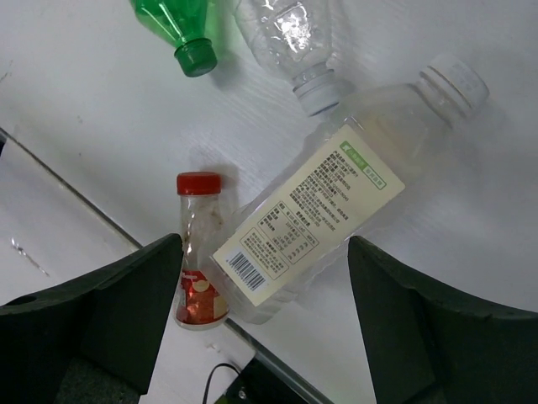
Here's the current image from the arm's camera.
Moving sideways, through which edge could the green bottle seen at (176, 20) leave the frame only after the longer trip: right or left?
right
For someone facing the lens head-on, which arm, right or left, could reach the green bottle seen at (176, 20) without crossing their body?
right
